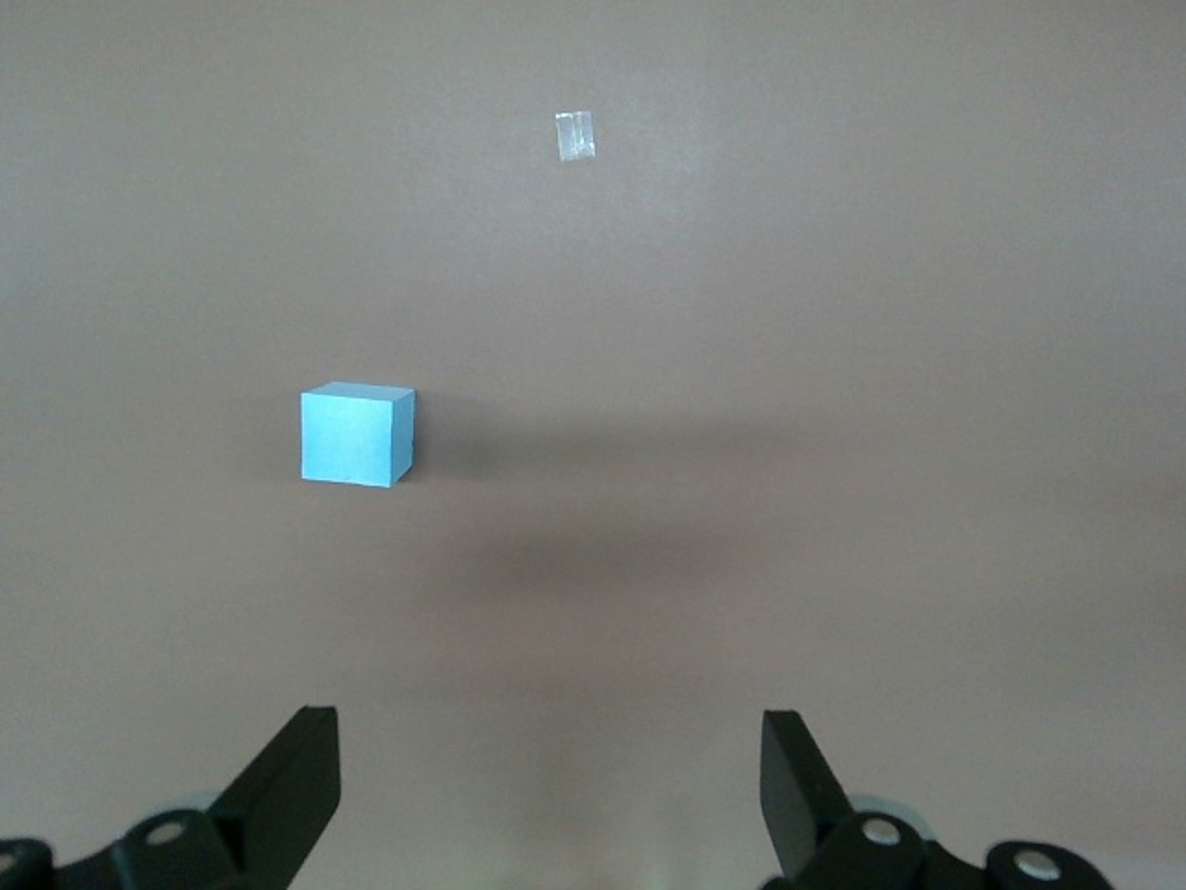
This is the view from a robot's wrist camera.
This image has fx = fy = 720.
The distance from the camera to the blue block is 48 cm.
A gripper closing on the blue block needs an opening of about 7 cm.
